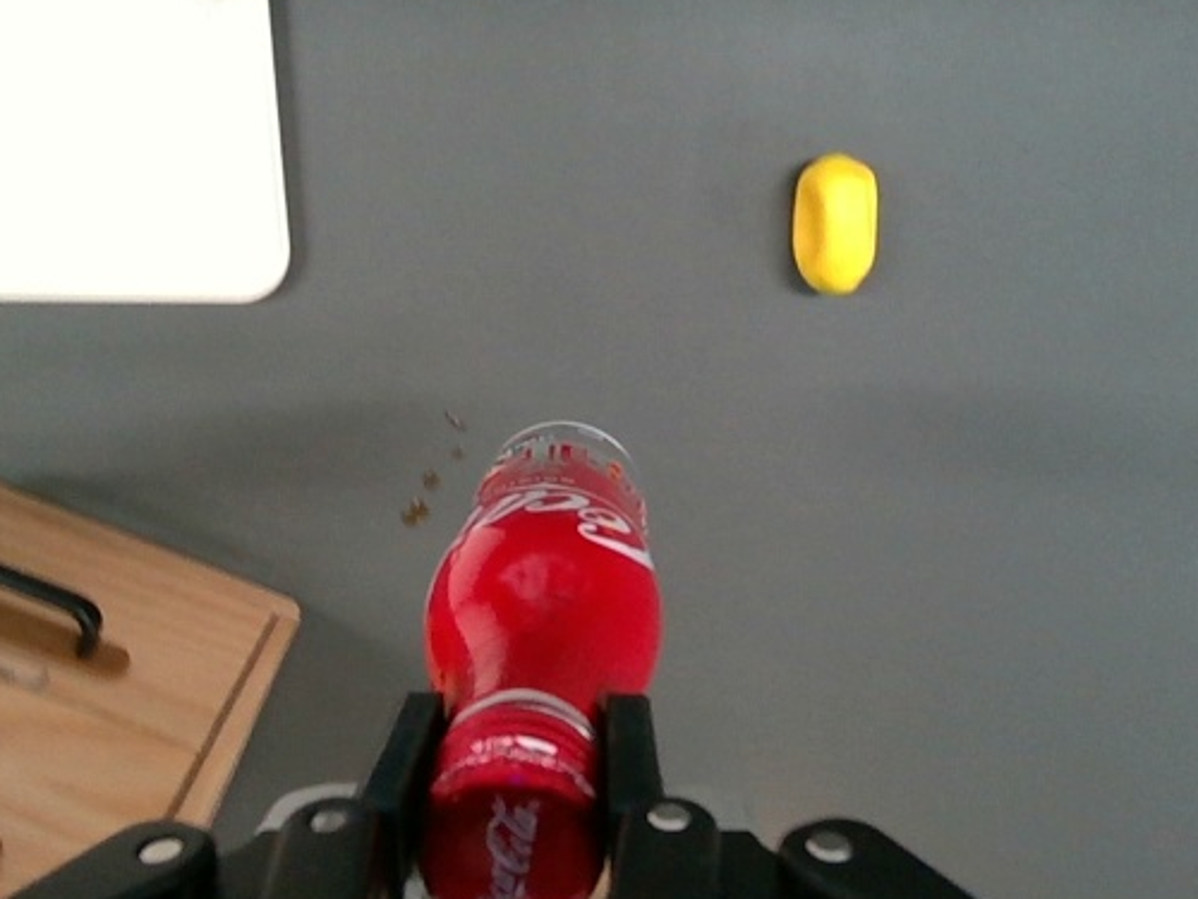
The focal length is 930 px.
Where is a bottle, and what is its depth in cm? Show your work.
Pixel: (545, 590)
Endpoints: (431, 676), (647, 680)
Span in the image = sqrt((647 - 431)**2 + (680 - 676)**2) = 216 px
Real span ~ 4.0 cm
Distance from the camera = focal length * real span / span in the image = 930 * 4.0 / 216 = 17.2 cm
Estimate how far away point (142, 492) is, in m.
0.617
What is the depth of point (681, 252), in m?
0.577
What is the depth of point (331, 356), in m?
0.591
